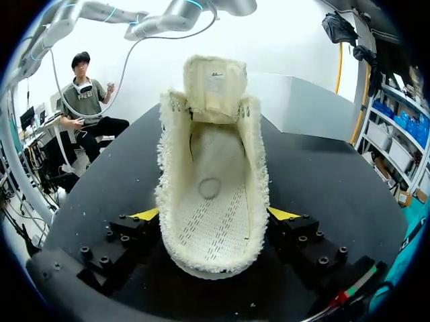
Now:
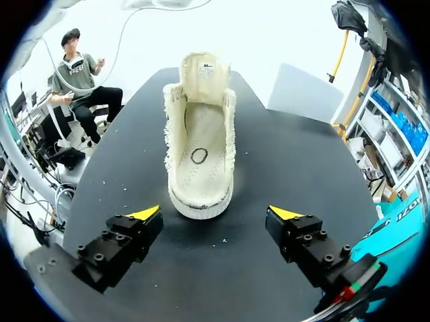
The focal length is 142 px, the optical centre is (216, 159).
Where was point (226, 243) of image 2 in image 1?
[255, 309]
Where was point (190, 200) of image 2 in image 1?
[197, 261]
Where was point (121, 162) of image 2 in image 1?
[108, 191]
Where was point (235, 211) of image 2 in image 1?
[266, 262]
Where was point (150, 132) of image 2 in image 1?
[147, 159]
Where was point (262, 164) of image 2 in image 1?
[291, 193]
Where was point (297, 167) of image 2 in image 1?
[329, 191]
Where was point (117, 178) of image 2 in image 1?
[100, 210]
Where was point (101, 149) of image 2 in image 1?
[89, 174]
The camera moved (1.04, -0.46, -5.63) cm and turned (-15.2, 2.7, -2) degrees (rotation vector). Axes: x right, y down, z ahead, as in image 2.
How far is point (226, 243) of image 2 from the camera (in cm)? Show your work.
Match in image 1: (255, 309)
Lens distortion: too large to triangulate
Depth by eye ≈ 13.9 cm
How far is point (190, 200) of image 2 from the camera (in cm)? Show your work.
Match in image 1: (197, 261)
Lens distortion: too large to triangulate
Depth by eye ≈ 12.1 cm
